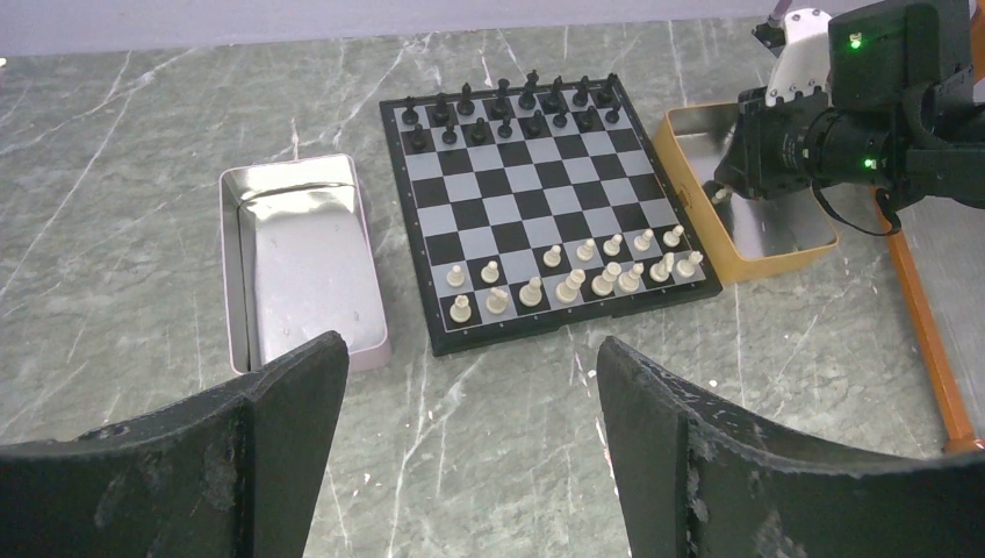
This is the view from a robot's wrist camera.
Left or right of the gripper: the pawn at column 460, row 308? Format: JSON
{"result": "left"}
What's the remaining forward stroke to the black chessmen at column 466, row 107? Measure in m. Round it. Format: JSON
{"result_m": 0.40}
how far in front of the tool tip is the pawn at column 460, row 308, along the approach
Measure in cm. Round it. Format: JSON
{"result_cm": 17}
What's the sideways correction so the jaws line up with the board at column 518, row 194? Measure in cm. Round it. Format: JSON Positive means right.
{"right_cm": 3}
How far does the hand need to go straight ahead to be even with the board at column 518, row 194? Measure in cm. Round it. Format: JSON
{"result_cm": 30}
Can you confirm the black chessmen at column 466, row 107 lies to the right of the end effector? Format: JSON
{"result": false}
